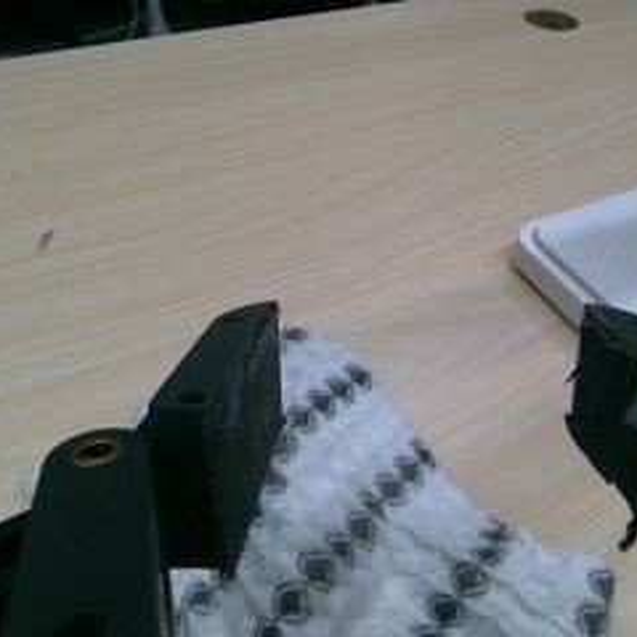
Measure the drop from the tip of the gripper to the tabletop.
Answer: The tips are 10.6 centimetres up.
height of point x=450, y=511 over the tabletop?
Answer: Its height is 2.1 centimetres.
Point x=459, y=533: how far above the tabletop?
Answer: Its height is 2.5 centimetres.
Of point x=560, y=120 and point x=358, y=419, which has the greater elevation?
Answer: Point x=358, y=419 is higher.
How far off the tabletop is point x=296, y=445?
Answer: It's 3.9 centimetres up.
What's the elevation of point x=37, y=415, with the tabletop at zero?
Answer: It's 0.0 centimetres up.
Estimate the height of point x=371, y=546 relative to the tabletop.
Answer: It's 3.0 centimetres up.
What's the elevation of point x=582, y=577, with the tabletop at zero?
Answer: It's 3.1 centimetres up.
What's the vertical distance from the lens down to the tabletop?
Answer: The camera is at 19.5 centimetres.
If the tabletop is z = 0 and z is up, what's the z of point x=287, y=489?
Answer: It's 3.9 centimetres up.
